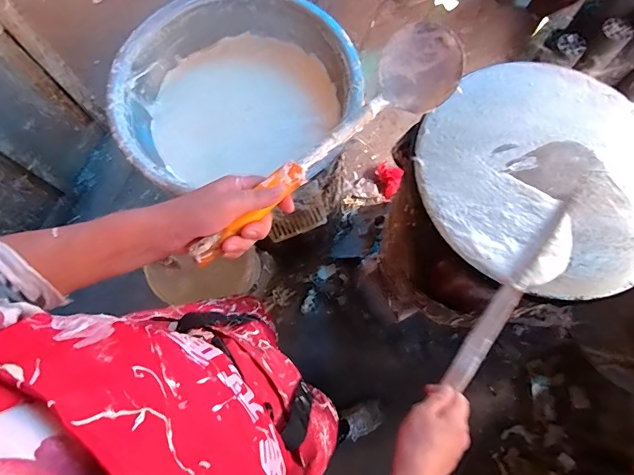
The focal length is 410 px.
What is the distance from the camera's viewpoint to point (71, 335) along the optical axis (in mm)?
269

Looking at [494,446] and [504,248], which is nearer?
[504,248]

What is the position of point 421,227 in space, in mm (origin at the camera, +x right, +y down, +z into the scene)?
(160, -15, 630)

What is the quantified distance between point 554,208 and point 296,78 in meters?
0.577

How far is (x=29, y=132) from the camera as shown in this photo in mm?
1290

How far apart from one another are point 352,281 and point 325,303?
4.58 inches

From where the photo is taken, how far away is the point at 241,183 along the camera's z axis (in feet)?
1.345

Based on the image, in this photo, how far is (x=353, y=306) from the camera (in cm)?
135.4

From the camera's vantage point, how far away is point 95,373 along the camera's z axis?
24.2 centimetres

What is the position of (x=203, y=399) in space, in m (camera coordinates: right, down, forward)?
(-0.086, 0.122, 0.307)

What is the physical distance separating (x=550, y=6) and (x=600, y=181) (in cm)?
151.7

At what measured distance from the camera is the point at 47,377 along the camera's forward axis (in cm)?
22.1

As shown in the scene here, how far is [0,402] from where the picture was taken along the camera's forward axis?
19.4 cm

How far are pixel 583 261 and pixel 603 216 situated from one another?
7.5cm

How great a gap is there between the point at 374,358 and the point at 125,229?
3.852 ft

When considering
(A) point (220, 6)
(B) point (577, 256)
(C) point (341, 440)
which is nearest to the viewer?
(B) point (577, 256)

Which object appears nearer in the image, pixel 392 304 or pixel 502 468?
pixel 392 304

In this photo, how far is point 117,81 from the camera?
82.6cm

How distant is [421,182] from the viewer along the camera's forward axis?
1.935ft

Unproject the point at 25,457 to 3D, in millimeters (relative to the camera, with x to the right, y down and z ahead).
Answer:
(-130, 98, 181)

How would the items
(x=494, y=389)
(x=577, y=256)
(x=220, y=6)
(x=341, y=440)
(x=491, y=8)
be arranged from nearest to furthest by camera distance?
(x=577, y=256)
(x=220, y=6)
(x=341, y=440)
(x=494, y=389)
(x=491, y=8)

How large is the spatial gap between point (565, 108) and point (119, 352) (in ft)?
2.211

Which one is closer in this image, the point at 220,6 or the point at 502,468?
the point at 220,6
